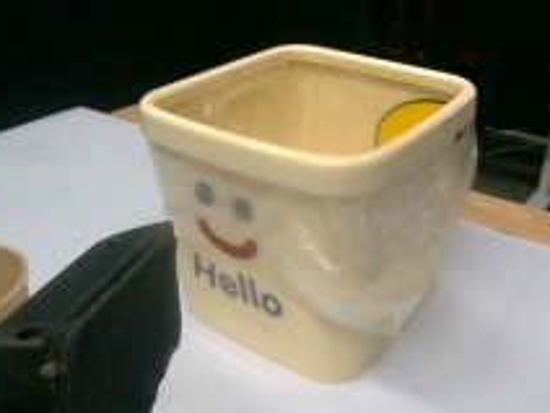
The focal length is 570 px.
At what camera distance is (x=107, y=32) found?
1178 mm

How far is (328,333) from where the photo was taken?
0.310m

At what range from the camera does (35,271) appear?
44.8 cm

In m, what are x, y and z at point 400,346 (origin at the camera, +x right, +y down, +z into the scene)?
(0.081, 0.090, 0.353)

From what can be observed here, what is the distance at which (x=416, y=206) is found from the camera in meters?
0.288

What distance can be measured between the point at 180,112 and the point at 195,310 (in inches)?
5.05

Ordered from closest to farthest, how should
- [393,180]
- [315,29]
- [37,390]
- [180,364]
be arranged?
[37,390]
[393,180]
[180,364]
[315,29]

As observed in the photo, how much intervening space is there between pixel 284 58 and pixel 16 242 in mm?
264

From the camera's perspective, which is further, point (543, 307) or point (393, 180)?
point (543, 307)

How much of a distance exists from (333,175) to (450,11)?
213.0cm

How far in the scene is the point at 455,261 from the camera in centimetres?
43.3

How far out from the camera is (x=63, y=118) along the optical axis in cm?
73.5

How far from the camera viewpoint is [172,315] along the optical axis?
3.83 inches

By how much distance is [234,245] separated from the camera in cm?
31.7

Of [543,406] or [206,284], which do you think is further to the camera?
[206,284]

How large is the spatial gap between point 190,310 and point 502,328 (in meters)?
0.211

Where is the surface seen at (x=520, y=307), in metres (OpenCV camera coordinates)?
(0.174, 0.072, 0.379)
